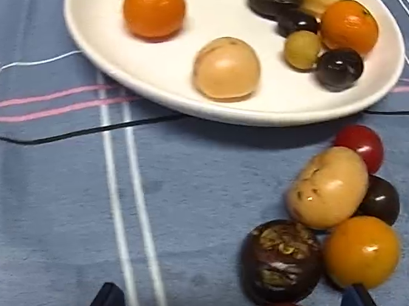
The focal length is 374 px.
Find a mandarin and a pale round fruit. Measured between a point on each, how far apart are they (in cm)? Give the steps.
Mandarin: pixel (153, 8), depth ≈ 22.0 cm
Pale round fruit: pixel (227, 69), depth ≈ 20.6 cm
Gap in the image plane ≈ 6.9 cm
Depth gap = 22.0 - 20.6 = 1.4 cm
Straight-line distance = √(gap in the image plane² + depth gap²) = √(6.9² + 1.4²) = 7.0 cm
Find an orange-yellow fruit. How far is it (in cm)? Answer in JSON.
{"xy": [362, 250], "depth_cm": 16.1}
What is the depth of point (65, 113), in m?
0.209
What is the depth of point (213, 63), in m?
0.205
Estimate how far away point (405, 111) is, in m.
0.258
